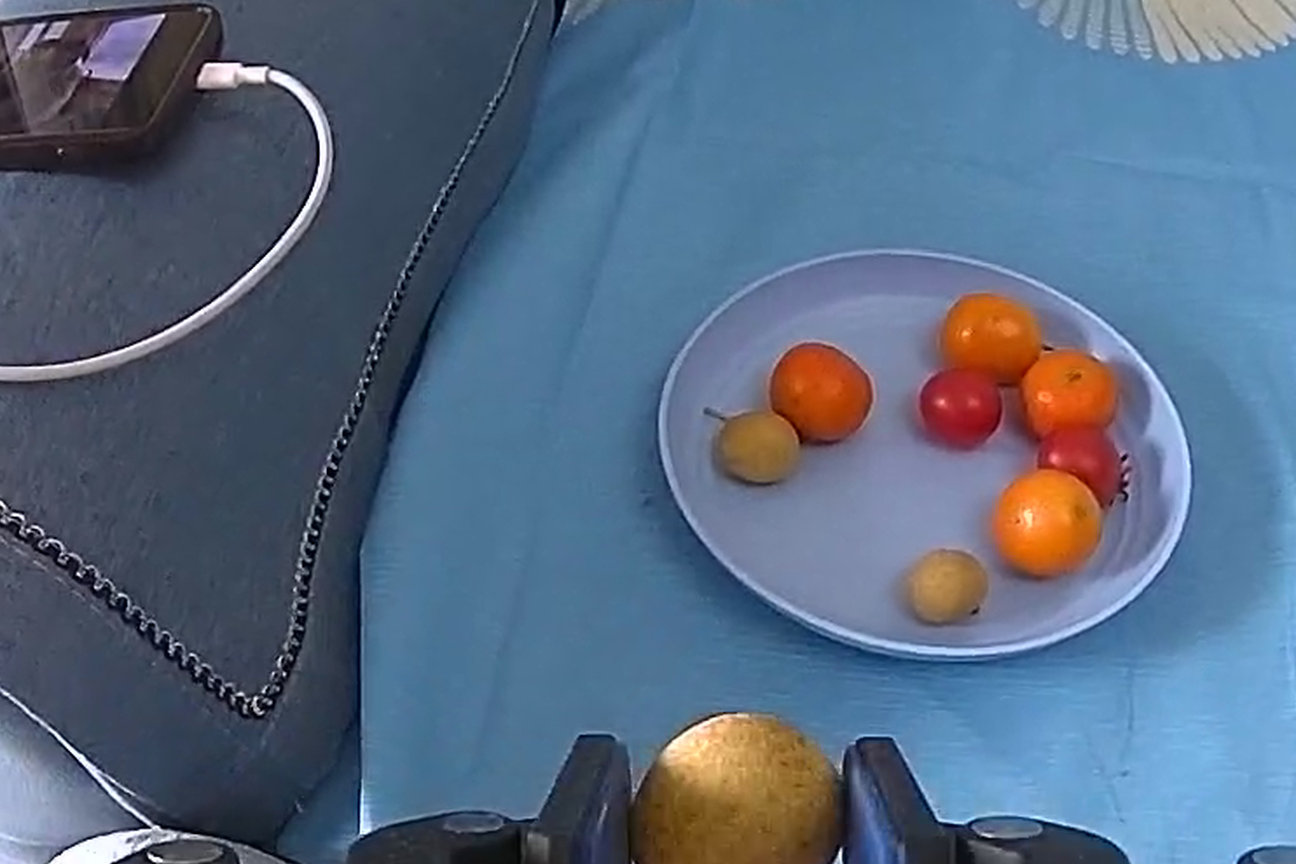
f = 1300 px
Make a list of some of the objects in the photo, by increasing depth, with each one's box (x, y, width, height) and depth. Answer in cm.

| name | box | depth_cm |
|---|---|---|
| small orange fruit | [992, 470, 110, 108] | 42.8 |
| light purple plate | [658, 251, 533, 409] | 44.9 |
| red fruit | [1037, 426, 88, 82] | 45.6 |
| small orange fruit | [769, 342, 104, 101] | 46.7 |
| small orange fruit | [1020, 349, 98, 89] | 47.0 |
| red fruit | [917, 367, 87, 82] | 47.1 |
| small orange fruit | [938, 291, 105, 93] | 49.1 |

